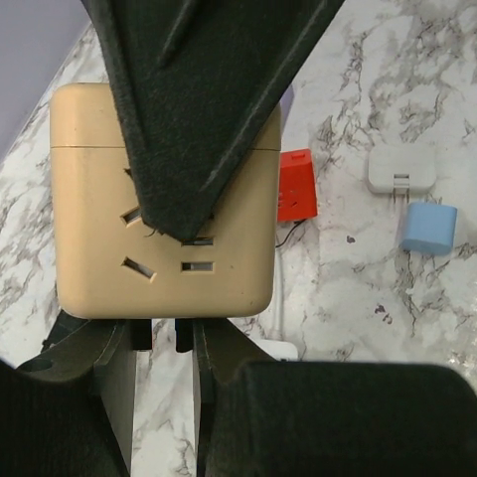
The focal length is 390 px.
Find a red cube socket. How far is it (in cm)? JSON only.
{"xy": [296, 189], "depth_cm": 39.3}
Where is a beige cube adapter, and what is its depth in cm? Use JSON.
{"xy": [119, 270], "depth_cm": 9.7}
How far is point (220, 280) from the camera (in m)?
0.100
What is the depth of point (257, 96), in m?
0.080
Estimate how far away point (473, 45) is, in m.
0.463
